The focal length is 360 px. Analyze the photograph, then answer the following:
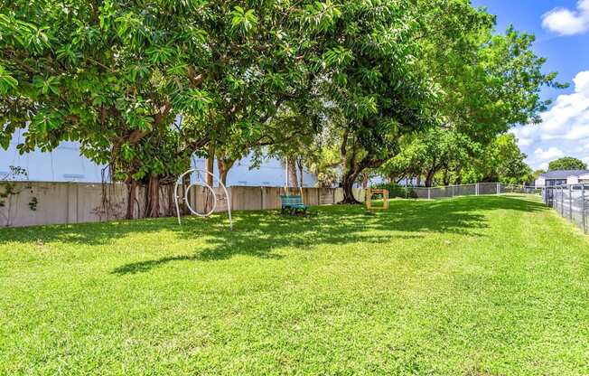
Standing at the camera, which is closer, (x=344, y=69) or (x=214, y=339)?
(x=214, y=339)

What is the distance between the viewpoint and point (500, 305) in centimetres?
340

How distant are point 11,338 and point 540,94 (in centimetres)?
2163

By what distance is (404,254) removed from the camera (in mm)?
5656

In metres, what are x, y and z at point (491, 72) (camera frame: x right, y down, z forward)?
(9.78, -5.71, 17.62)

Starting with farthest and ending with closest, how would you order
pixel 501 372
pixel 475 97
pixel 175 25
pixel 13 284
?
pixel 475 97 > pixel 175 25 > pixel 13 284 > pixel 501 372

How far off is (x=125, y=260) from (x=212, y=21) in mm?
5414

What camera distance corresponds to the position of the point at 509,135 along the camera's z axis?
36.0 metres

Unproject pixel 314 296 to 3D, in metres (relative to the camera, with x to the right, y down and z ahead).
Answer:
(0.21, 1.09, 3.59)

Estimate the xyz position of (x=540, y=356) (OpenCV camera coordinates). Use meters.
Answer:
(1.71, 1.17, 2.47)

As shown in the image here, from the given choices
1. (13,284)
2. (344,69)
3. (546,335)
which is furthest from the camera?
(344,69)

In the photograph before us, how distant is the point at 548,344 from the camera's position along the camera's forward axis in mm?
2645

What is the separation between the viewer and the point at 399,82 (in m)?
8.95

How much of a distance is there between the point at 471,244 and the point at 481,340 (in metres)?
4.31

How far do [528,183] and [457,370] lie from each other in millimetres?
65176

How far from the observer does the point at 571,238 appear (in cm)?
729

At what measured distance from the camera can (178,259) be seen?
5254mm

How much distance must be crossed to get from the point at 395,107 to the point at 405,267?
614cm

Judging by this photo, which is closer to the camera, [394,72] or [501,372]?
[501,372]

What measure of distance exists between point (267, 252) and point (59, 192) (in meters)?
8.67

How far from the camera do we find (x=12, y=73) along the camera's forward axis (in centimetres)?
638

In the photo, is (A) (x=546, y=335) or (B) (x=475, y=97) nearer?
(A) (x=546, y=335)

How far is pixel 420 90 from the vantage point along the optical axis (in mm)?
9258
